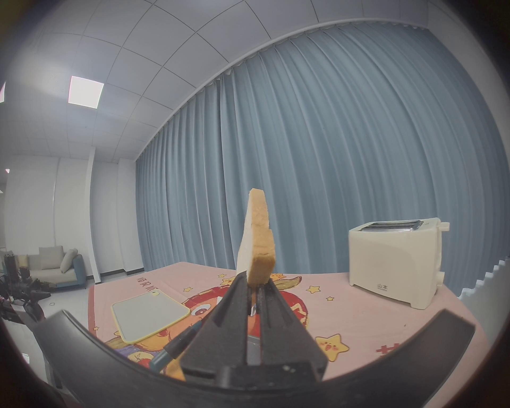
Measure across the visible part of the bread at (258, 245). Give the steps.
Physical span ≈ 5.6 cm
Edge pixels: (251, 287), (266, 204)
Span in the image = sqrt((266 - 251)^2 + (287 - 204)^2) = 84 px
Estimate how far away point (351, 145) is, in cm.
72.2
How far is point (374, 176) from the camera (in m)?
0.669
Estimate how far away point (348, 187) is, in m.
0.753
